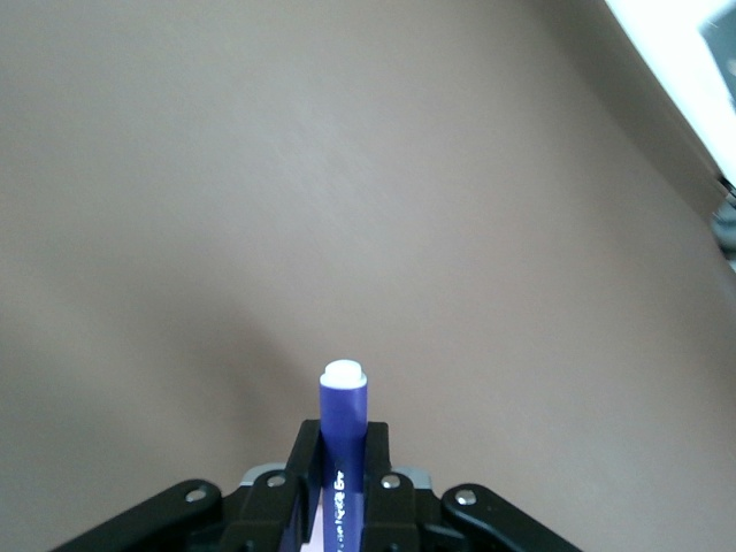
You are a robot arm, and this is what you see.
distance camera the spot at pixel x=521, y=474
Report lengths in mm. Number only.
441

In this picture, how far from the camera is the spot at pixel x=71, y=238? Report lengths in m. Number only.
0.349

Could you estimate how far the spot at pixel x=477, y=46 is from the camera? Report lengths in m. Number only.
0.392

